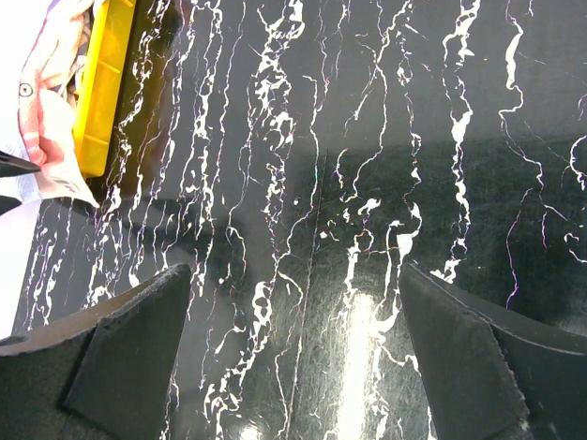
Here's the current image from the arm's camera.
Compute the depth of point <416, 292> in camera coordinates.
12.9 cm

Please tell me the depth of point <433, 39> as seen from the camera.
33.9 cm

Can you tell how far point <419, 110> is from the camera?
33.2 cm

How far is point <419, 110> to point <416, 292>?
24.9 cm

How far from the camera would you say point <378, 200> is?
33.7 cm

